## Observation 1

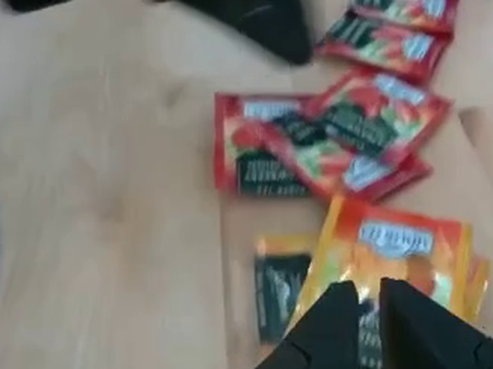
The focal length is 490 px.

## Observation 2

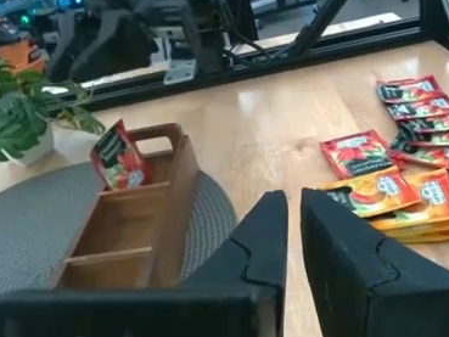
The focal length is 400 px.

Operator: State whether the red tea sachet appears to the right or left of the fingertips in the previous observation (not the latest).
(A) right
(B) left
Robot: (A) right
